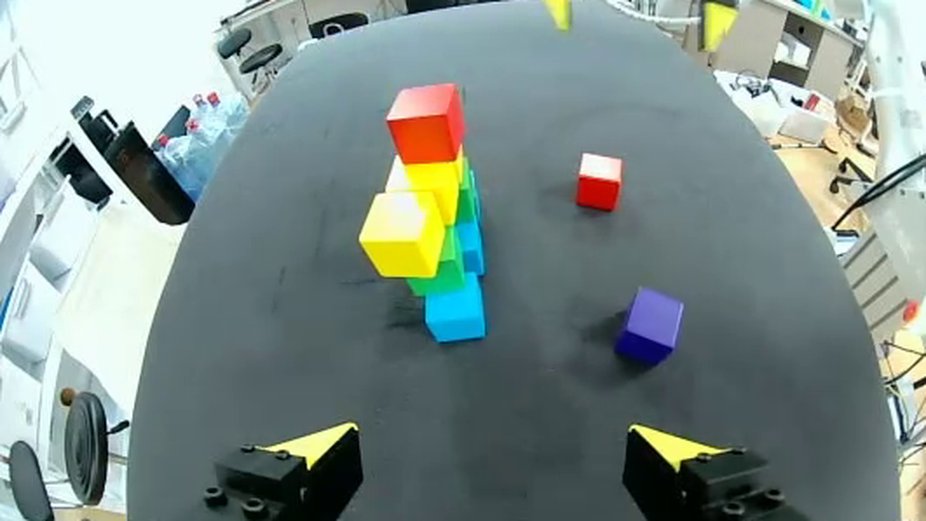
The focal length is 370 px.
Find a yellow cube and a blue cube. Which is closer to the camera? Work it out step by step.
Yellow cube: pixel (401, 229), depth ≈ 15.9 cm
Blue cube: pixel (452, 314), depth ≈ 20.3 cm
Compare the depths: 15.9 < 20.3
Answer: yellow cube
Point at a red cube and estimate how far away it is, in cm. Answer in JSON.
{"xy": [600, 171], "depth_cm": 24.7}
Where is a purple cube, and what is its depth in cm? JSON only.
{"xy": [651, 331], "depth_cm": 18.7}
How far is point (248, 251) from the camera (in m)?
0.287
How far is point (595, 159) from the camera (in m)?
0.254
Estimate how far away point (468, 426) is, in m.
0.201
